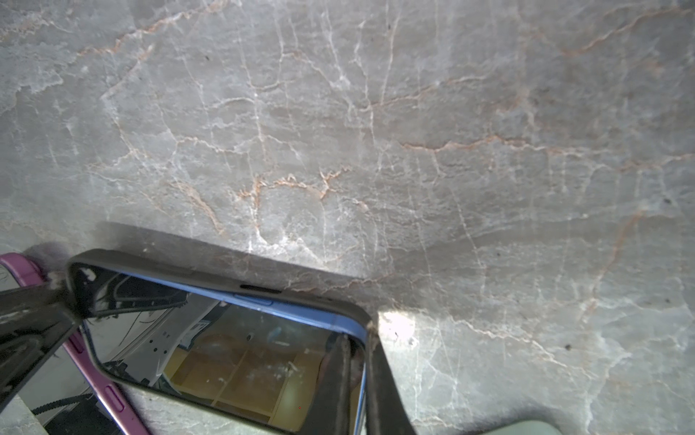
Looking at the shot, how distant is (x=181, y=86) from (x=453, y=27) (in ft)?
0.349

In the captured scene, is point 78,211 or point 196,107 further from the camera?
point 78,211

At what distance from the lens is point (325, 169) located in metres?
0.098

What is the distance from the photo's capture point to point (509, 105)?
8.3 cm

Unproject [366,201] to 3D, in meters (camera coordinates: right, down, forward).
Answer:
(0.004, -0.003, 0.099)

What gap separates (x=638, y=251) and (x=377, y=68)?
0.359 feet

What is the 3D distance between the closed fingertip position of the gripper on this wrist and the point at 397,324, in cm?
2.4

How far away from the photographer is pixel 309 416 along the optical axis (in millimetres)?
61

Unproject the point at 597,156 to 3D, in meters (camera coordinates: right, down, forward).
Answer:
(0.080, -0.016, 0.082)

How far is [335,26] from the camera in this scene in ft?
0.284

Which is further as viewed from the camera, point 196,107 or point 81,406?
point 81,406

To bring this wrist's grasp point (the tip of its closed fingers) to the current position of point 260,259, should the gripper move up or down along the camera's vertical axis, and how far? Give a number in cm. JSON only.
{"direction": "up", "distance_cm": 2.8}

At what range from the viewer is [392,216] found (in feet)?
0.322

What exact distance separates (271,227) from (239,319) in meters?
0.049

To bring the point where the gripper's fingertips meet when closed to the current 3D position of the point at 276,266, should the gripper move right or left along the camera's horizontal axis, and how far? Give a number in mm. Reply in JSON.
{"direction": "left", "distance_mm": 35}

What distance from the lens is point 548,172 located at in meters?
0.085

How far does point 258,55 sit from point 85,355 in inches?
7.20

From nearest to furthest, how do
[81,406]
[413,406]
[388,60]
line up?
[388,60]
[413,406]
[81,406]

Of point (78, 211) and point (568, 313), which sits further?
point (78, 211)

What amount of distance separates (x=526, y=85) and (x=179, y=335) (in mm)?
182

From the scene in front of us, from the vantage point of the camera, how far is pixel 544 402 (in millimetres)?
105

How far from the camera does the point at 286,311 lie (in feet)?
0.332

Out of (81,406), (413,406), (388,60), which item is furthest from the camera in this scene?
(81,406)

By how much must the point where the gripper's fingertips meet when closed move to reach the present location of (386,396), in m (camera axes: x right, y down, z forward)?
(0.009, -0.003, -0.028)

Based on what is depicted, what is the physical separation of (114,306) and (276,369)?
8.8 centimetres

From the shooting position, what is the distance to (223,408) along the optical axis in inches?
5.12

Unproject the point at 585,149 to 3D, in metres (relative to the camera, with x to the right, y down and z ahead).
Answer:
(0.076, -0.018, 0.082)
